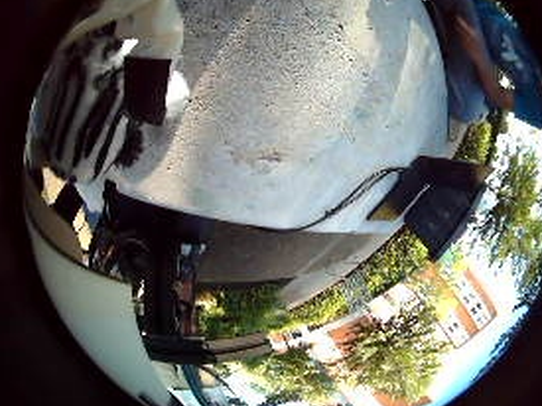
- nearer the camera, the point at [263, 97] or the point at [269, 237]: point at [263, 97]
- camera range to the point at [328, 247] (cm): 181
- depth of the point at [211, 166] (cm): 16
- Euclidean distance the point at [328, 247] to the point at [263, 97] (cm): 196
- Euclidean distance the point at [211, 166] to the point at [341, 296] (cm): 507
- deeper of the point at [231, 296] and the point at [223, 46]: point at [231, 296]
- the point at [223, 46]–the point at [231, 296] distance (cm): 208
